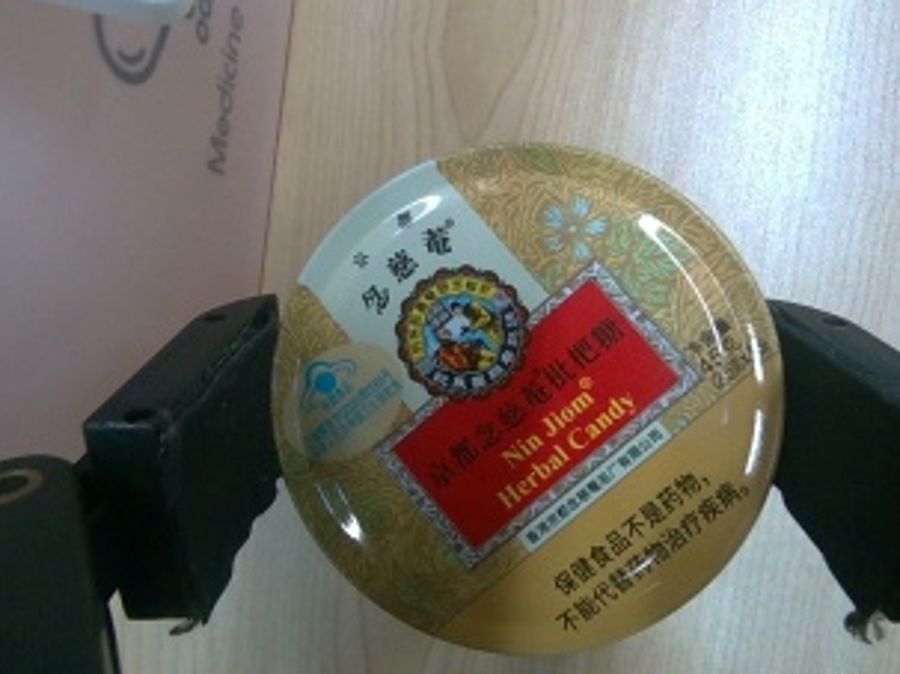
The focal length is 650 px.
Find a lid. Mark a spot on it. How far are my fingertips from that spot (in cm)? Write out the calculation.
Where the fingertips would meet: at (509, 361), depth: about 11.4 cm
Lid: at (530, 366), depth: about 8.3 cm
Ahead = object depth - fingertip depth = 8.3 - 11.4 = -3.1 cm
Right of the fingertips: about 0.0 cm
Down from the fingertips: about -0.1 cm
Straight-line distance = sqrt(ahead^2 + right^2 + down^2) = sqrt((-3.1)^2 + 0.0^2 + (-0.1)^2) = 3.1 cm
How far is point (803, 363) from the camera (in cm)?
8.5
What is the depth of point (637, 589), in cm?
8.4
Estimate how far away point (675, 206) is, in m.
0.081
